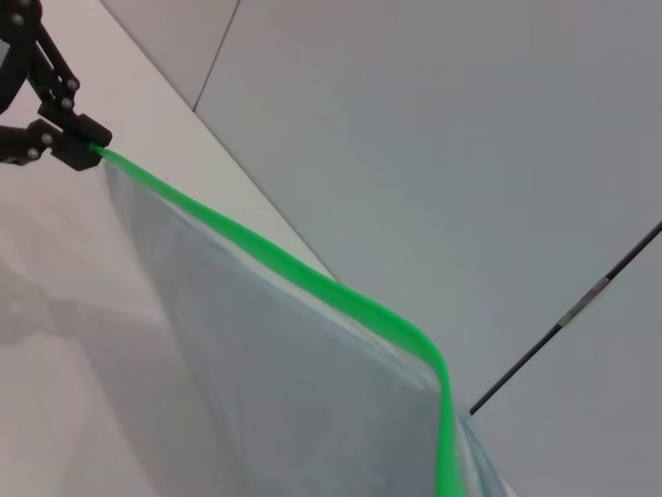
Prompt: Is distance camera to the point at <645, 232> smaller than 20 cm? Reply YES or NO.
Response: NO.

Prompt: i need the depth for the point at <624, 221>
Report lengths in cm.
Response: 37.5 cm.

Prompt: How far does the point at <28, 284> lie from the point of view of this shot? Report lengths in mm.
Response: 373 mm.

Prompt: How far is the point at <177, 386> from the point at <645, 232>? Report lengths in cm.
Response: 29.0 cm.

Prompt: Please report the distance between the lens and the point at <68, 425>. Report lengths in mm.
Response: 325 mm.

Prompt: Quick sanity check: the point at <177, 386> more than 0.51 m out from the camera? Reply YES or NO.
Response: NO.

